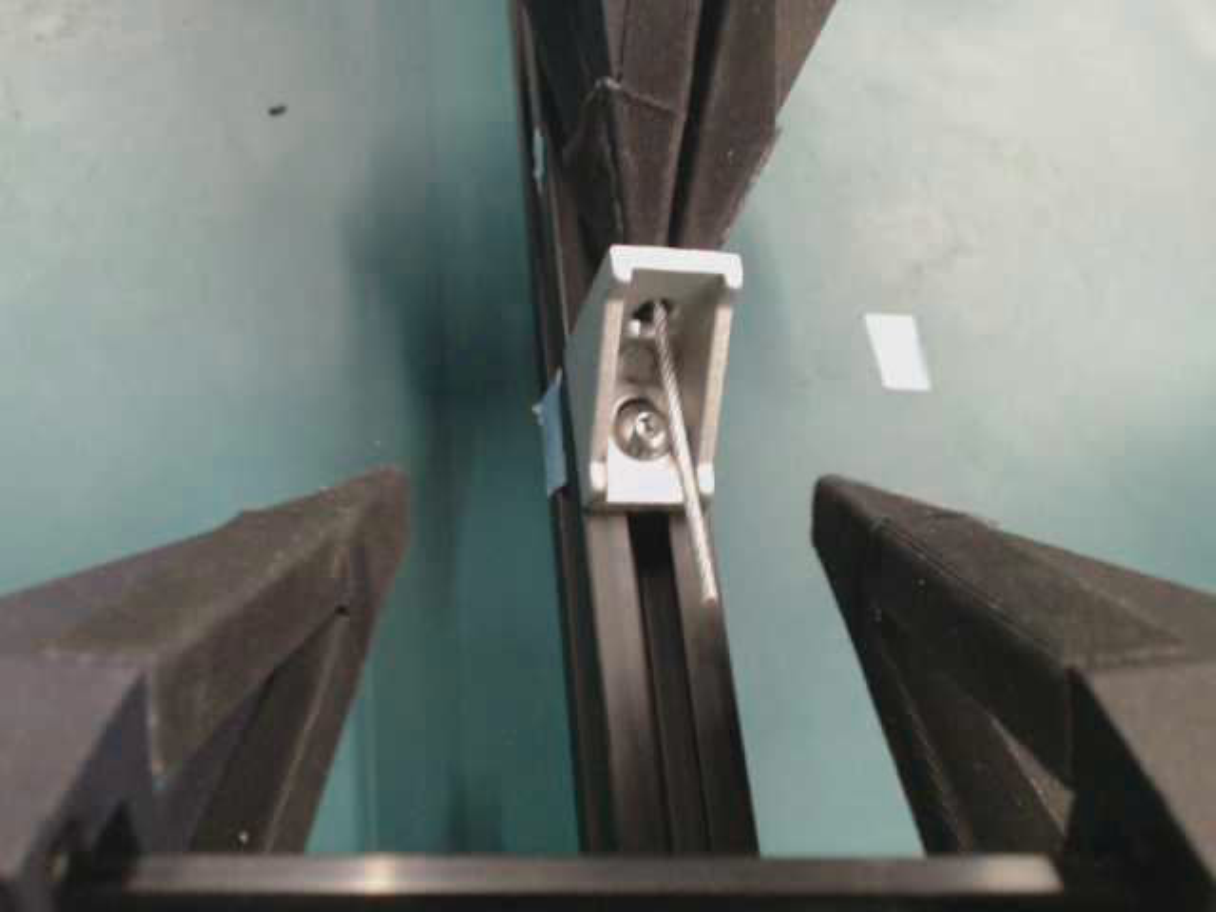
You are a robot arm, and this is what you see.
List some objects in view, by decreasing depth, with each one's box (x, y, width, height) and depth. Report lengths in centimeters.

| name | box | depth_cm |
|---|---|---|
| white tape piece | [864, 314, 67, 77] | 24.6 |
| white tape piece | [532, 370, 36, 126] | 19.3 |
| metal screw | [616, 399, 55, 61] | 17.6 |
| thin metal cable | [654, 302, 64, 304] | 17.5 |

